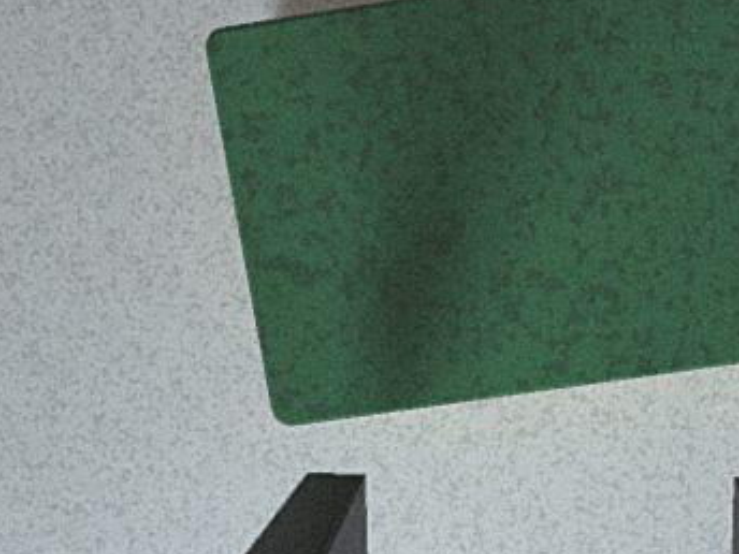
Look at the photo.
**Point x=587, y=97 is less than 100 millimeters from camera, true? (Y/N)**
N

**camera to the sponge at pixel x=553, y=181 distance pls**
About 166 millimeters from the camera.

**what is distance between point x=669, y=441 and the sponge at pixel x=553, y=181**
~72 millimeters

**Nearer to camera: point x=267, y=196, or point x=669, y=441?**
That would be point x=267, y=196.

**For this image, determine the depth of point x=181, y=290.**
Approximately 220 millimeters.

**In this picture, how far from the camera is point x=91, y=290?**
The depth is 223 millimeters.

